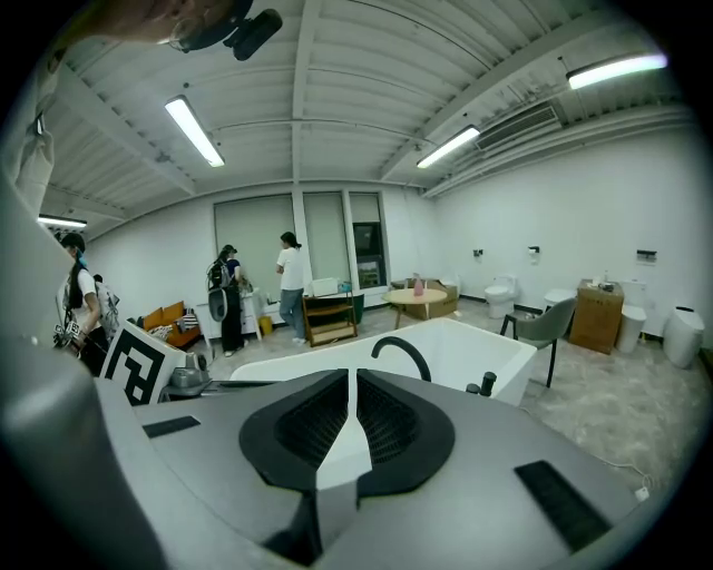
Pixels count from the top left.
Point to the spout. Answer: column 414, row 353
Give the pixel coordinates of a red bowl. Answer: red bowl not visible
